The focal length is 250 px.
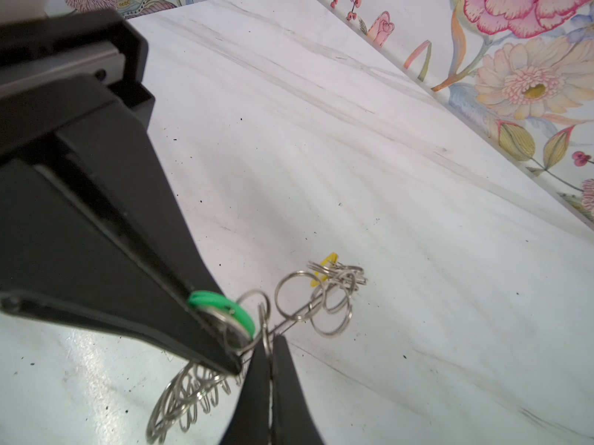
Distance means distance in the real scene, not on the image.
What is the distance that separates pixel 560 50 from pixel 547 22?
0.126 ft

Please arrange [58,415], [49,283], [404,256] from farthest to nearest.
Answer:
1. [404,256]
2. [58,415]
3. [49,283]

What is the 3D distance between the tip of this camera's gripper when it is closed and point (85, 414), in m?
0.221

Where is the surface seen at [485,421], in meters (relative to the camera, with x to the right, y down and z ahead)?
(0.171, 0.171, 0.262)

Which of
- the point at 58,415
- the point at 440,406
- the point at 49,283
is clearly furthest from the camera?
the point at 440,406

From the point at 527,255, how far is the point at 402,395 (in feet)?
0.787

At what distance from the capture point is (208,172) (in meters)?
0.312

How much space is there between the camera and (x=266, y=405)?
65mm

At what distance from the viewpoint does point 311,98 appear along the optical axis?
0.405 metres

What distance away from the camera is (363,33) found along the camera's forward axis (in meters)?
0.546

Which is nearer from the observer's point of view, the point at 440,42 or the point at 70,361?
the point at 70,361

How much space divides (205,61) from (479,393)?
544mm

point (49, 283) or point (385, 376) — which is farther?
point (385, 376)

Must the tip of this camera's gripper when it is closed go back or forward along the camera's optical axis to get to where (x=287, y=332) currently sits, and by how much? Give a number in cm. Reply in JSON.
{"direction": "forward", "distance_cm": 16.0}

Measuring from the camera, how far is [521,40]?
377mm

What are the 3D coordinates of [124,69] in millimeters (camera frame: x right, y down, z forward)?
(-61, -50, 78)

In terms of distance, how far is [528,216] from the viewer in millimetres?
379

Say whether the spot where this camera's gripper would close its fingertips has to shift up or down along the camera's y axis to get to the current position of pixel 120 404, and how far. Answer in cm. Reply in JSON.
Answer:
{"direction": "down", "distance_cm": 10.0}

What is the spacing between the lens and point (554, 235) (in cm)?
37.2

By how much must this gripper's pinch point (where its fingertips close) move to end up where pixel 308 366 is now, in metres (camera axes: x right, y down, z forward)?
(0.021, 0.083, 0.152)

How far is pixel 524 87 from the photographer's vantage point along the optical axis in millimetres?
400

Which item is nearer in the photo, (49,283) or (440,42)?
(49,283)

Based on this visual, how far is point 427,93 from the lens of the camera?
0.461m

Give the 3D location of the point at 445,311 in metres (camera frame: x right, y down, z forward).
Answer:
(0.159, 0.090, 0.298)

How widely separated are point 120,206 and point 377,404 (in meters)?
0.274

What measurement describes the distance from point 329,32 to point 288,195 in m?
0.378

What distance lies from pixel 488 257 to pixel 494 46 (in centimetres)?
30.1
